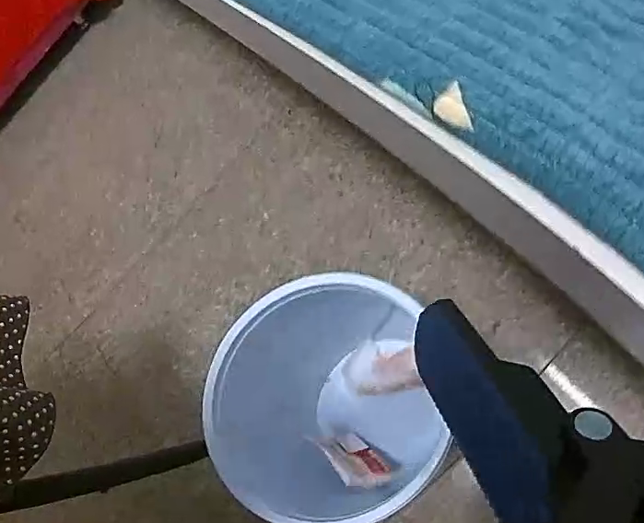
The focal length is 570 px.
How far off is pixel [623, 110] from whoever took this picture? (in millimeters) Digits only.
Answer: 317
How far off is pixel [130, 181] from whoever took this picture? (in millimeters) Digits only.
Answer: 1020
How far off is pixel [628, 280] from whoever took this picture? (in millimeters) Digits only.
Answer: 321
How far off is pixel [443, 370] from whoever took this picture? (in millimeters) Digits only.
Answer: 111
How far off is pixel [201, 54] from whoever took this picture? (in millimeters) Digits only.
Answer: 1049
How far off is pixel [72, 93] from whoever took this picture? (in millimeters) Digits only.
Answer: 1157
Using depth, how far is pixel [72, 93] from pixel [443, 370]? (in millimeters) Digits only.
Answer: 1264
